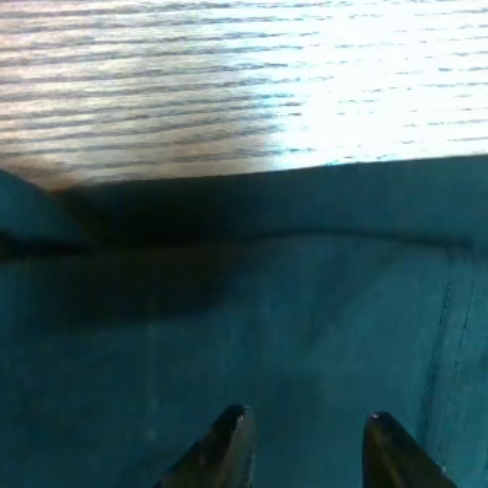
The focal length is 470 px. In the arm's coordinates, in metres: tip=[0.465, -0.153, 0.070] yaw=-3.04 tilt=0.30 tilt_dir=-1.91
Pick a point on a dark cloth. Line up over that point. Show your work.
Dark cloth: at (328, 295)
Where the gripper would land: (283, 326)
Offset right in the picture ≈ 0.016 m
Offset up in the picture ≈ 0.011 m
Picture right, in the arm's axes = (cos(yaw), sin(yaw)) = (cos(-3.04), sin(-3.04)) = (-0.995, -0.101)
Picture up, in the arm's axes = (-sin(yaw), cos(yaw)) = (0.101, -0.995)
Move = offset right * picture right + offset up * picture up = 0.016 * (-0.995, -0.101) + 0.011 * (0.101, -0.995) = (-0.015, -0.013) m
Target = tip + move = (0.465, -0.153) + (-0.015, -0.013) = (0.450, -0.166) m
Distance to move = sqrt((-0.015)^2 + (-0.013)^2) = 0.01985 m
Lined up before moving (within 0.02 m)? 0.01985 < 0.02, so yes
